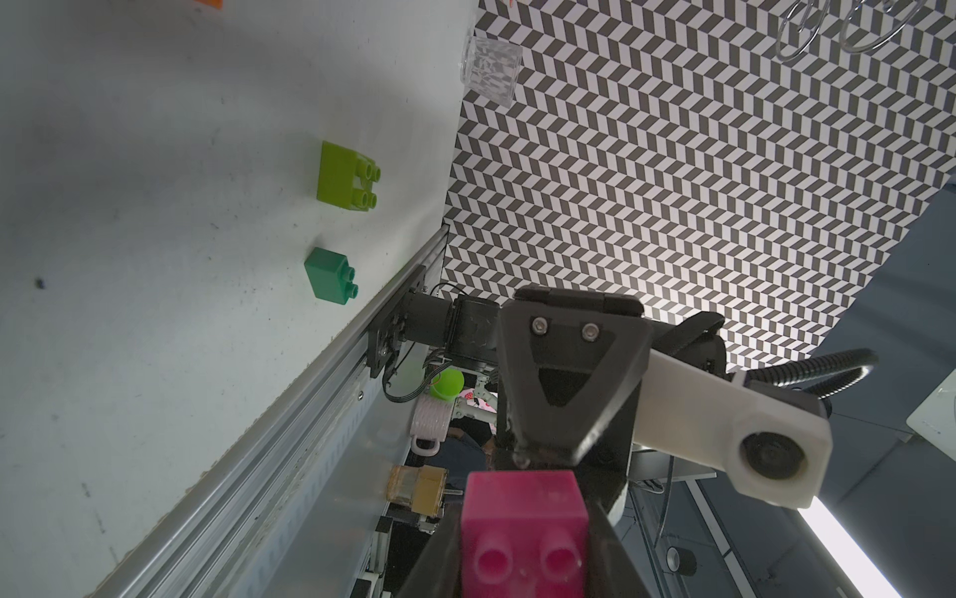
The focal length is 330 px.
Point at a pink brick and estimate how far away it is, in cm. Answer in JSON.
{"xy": [509, 561], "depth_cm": 7.1}
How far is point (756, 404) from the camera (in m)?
0.141
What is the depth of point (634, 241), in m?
0.701
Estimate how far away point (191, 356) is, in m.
0.138
